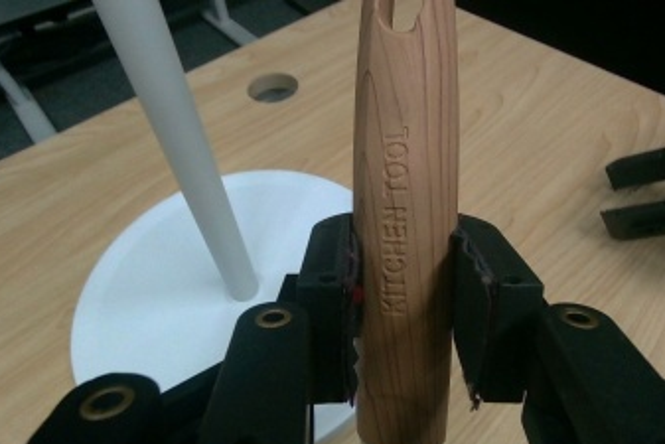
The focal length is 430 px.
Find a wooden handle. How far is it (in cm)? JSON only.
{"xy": [405, 85], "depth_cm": 8.9}
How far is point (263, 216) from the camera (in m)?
0.312
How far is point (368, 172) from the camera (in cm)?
9.4
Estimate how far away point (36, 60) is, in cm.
143.5
